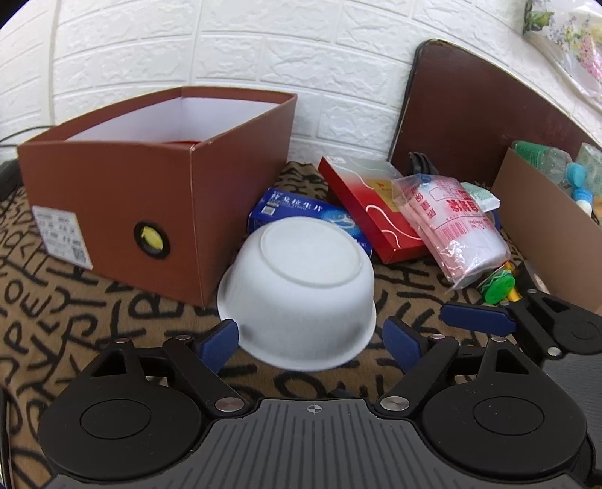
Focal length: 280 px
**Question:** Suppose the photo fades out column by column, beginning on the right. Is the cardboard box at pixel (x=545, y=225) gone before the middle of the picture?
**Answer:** yes

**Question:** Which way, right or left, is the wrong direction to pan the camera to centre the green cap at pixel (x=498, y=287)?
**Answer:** left

